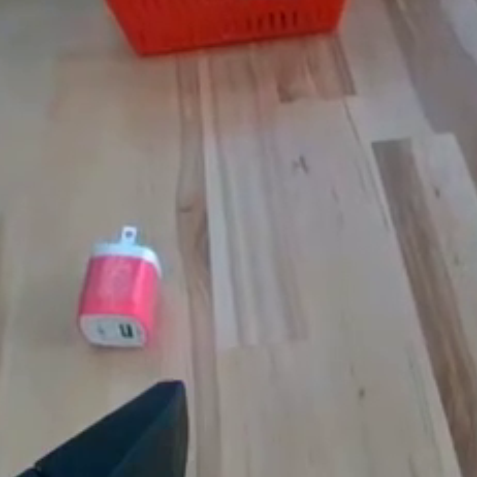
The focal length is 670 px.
[request] Which way should the camera pan to push the red charger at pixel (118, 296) further from the centre of the view, right or left?
a: right
b: left
[reply] a
[request] To push the red charger off the nearer of the photo's left and right edges, which side of it do I poke, right or left?
a: left
b: right
[reply] b
